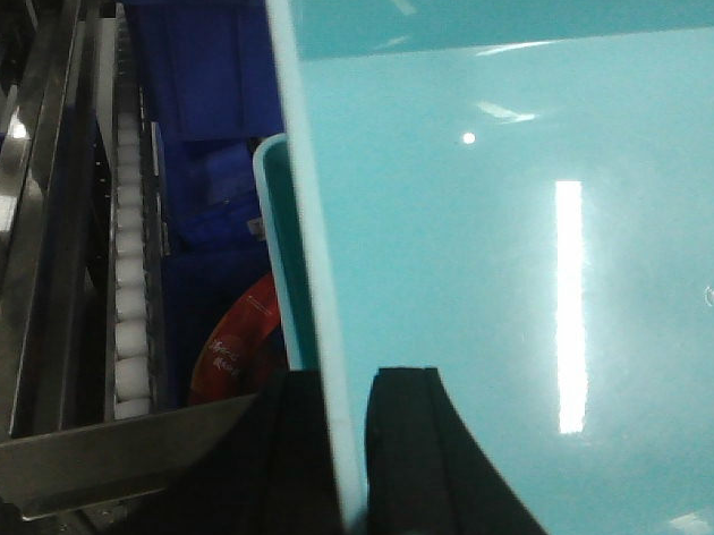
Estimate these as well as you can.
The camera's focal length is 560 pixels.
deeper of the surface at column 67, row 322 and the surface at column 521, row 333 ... the surface at column 67, row 322
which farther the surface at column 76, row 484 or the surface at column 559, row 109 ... the surface at column 76, row 484
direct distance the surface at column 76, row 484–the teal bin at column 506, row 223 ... 33.9 cm
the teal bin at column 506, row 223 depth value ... 21.5 cm
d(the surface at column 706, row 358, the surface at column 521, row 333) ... 7.5 cm
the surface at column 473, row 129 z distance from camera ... 21.9 cm
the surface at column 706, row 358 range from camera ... 22.0 cm
